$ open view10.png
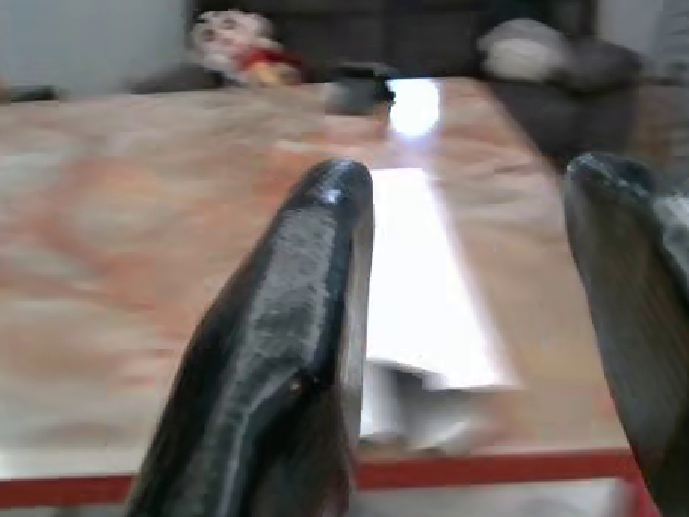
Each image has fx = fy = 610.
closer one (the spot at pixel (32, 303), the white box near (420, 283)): The white box near (420, 283)
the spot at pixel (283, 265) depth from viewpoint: 6.5 cm
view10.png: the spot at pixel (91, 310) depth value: 40.0 cm
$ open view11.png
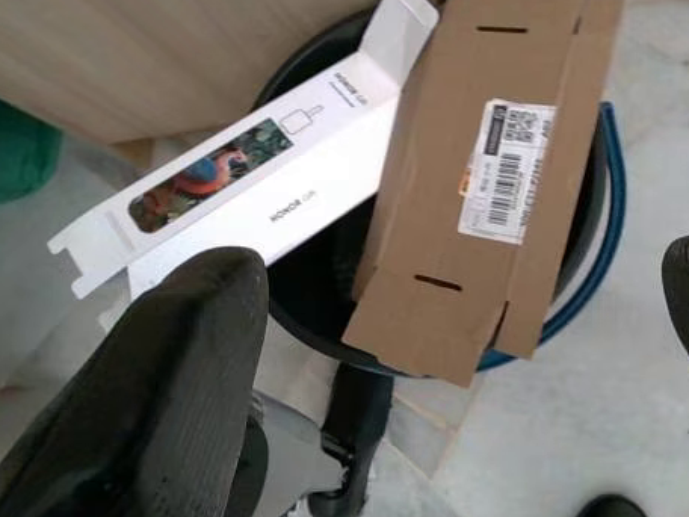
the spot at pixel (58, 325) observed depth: 90.3 cm
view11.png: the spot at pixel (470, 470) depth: 64.7 cm
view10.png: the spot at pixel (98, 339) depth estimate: 37.1 cm
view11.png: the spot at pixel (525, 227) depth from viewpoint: 37.8 cm
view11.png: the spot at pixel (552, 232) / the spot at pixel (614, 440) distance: 33.2 cm
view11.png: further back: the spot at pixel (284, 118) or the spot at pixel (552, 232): The spot at pixel (284, 118)
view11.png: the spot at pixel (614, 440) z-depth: 60.0 cm
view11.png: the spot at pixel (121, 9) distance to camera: 54.4 cm
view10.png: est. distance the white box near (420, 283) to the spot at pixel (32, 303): 25.7 cm
